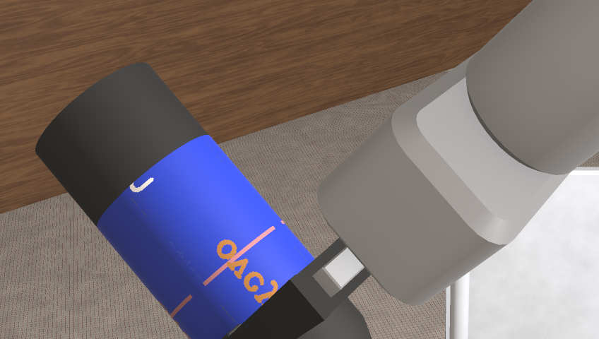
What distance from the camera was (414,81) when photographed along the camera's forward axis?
4358 millimetres

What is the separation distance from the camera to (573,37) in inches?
9.69

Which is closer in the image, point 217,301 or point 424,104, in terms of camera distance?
point 424,104

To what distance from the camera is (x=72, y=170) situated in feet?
1.203

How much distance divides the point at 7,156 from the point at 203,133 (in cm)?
299.0

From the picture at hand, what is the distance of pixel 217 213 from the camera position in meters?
0.359

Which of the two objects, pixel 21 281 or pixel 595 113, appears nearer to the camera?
pixel 595 113

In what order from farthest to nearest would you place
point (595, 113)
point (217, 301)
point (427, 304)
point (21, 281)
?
point (21, 281) → point (427, 304) → point (217, 301) → point (595, 113)

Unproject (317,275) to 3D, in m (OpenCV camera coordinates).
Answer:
(0.005, 0.031, 0.275)

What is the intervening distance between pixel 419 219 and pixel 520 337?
120.9cm

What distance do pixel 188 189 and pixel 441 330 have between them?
2178 mm

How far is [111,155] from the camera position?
359 millimetres

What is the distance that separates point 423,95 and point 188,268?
130mm

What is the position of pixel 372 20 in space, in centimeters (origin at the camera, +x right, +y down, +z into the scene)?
(32.1, -65.7, 409.2)

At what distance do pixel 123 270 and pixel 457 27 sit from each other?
2.285 m

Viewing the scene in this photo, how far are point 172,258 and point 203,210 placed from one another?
2.2 centimetres

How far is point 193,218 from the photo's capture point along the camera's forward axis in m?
0.356

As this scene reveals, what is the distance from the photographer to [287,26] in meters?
3.806

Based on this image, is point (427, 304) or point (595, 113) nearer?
point (595, 113)

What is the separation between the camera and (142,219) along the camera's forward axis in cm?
35.8

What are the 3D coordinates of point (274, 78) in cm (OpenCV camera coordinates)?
(-10.3, -37.8, 384.2)

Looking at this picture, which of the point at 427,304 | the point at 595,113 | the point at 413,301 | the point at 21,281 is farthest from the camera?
the point at 21,281

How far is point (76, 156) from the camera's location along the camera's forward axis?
0.363m
